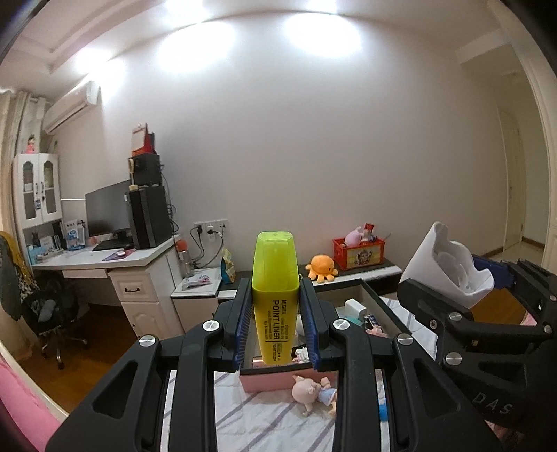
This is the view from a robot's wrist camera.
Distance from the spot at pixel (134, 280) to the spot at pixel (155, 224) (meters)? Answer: The distance is about 0.37 m.
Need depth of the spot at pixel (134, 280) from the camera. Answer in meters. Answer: Looks like 0.96 m.
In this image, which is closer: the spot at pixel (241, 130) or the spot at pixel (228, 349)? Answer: The spot at pixel (228, 349) is closest.
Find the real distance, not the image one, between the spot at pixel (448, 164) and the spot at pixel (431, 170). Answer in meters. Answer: Roughly 0.27 m in a straight line.
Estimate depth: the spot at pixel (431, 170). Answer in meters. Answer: Maybe 1.46 m.
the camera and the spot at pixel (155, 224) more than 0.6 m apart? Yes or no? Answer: Yes.
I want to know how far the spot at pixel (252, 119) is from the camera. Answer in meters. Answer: The depth is 1.34 m.
